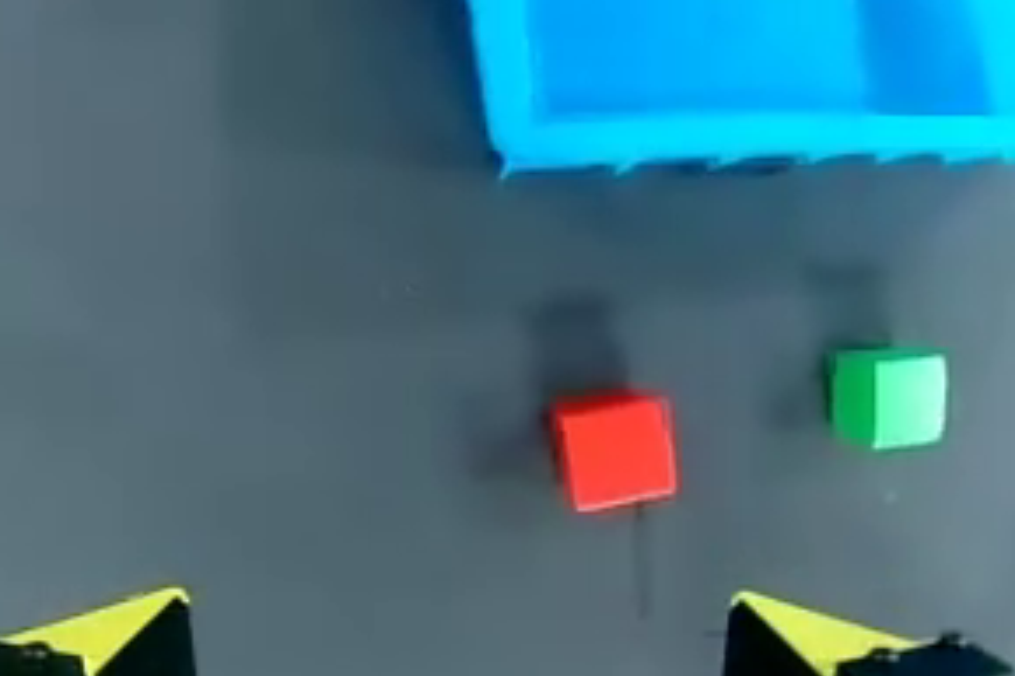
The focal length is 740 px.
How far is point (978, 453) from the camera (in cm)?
23.6
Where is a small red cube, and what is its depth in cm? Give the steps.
Pixel: (614, 439)
Edges: (557, 462), (671, 439)
Size in the image = √((671 − 557)² + (462 − 439)²) = 116 px
Physical size ≈ 3.4 cm
Distance = focal length × physical size / size in the image = 740 × 3.4 / 116 = 21.7 cm
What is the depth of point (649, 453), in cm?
20.6
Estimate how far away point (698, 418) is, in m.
0.233
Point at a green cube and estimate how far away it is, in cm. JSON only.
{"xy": [887, 390], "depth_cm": 20.4}
